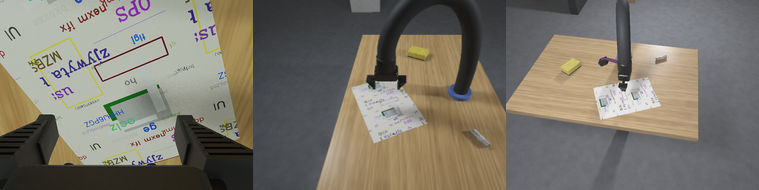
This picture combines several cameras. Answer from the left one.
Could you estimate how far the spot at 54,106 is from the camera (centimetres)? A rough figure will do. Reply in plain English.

The spot at 54,106 lies at roughly 24 centimetres from the camera.

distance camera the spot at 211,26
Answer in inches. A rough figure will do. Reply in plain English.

In camera coordinates, the spot at 211,26 has a depth of 7 inches.

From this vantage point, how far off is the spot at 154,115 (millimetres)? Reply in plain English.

In this image, the depth of the spot at 154,115 is roughly 242 millimetres.

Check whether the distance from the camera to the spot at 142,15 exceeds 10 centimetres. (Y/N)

Y

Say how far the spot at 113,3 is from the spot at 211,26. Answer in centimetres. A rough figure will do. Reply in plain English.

The distance separating the spot at 113,3 and the spot at 211,26 is roughly 9 centimetres.

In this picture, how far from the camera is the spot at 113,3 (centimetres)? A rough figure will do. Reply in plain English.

The distance between the lens and the spot at 113,3 is 18 centimetres.

